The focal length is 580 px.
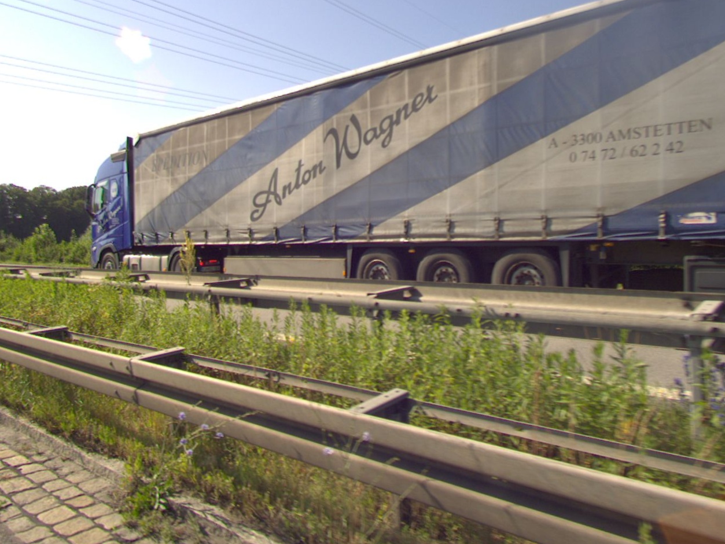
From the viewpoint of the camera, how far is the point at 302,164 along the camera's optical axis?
34.8 feet

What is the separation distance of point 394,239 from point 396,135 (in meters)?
1.64

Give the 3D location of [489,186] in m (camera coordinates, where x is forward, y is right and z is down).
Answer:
(8.15, 1.80, -1.19)

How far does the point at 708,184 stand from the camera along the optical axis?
6.42 meters

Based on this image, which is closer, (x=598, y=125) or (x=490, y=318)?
(x=490, y=318)

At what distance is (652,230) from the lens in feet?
22.3

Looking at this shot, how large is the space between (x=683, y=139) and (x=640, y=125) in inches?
19.9

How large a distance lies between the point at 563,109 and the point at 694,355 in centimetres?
536

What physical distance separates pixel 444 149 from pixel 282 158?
11.8 feet

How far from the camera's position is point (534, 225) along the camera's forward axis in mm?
7758

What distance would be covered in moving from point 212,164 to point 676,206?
9061mm

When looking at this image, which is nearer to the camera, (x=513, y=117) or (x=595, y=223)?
(x=595, y=223)

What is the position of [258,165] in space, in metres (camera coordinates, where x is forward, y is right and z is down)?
(11.37, -2.08, -2.06)

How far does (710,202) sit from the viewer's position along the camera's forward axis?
644cm

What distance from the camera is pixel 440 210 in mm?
8688

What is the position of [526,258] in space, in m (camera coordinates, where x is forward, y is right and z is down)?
(7.95, 2.24, -0.18)

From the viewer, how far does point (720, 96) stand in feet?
20.8

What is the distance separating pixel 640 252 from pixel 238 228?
762 cm

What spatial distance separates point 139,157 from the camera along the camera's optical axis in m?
14.7

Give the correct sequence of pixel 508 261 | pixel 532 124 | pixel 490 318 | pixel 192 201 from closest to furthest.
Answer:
1. pixel 490 318
2. pixel 532 124
3. pixel 508 261
4. pixel 192 201

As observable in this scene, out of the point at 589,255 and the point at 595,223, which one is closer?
the point at 595,223

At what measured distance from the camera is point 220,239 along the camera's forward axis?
12.2 m

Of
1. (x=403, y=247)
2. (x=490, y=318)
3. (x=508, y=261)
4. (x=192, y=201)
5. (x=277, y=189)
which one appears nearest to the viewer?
(x=490, y=318)
